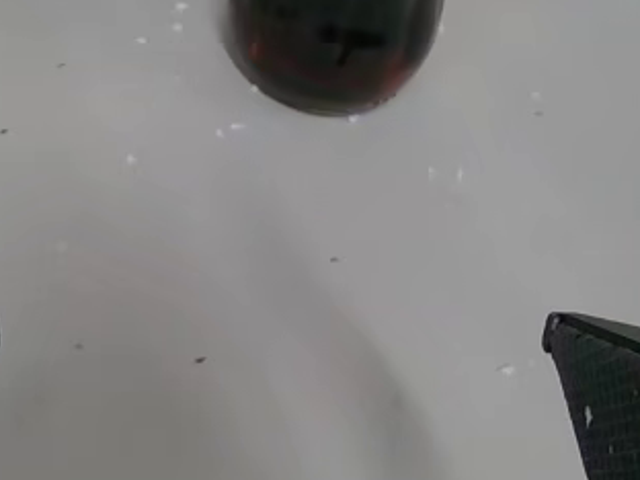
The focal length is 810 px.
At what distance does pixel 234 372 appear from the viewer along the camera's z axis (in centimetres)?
17.4

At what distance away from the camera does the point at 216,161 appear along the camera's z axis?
20.6 centimetres

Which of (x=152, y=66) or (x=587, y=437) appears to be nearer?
(x=587, y=437)

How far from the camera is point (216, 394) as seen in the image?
170 mm

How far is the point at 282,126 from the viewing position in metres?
0.219

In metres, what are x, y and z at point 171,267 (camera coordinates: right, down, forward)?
(-0.034, 0.006, 0.184)

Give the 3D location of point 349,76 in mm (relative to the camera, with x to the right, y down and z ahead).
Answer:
(7, -42, 214)

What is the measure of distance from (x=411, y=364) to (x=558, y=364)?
0.271 ft

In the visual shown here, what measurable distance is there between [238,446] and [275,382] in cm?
1.7

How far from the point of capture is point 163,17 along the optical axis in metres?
0.230

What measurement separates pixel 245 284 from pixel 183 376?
28 millimetres

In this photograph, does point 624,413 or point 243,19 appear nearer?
point 624,413

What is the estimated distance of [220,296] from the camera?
7.24 inches

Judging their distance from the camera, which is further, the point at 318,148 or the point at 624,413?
the point at 318,148

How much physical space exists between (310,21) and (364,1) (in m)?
0.014

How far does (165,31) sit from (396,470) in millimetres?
135

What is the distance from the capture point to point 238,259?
19.1 centimetres

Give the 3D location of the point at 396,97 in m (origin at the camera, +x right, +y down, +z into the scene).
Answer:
(0.021, -0.040, 0.236)

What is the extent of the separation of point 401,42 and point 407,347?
79 mm

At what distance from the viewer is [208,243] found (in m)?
0.191

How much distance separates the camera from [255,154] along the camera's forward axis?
21.1 cm
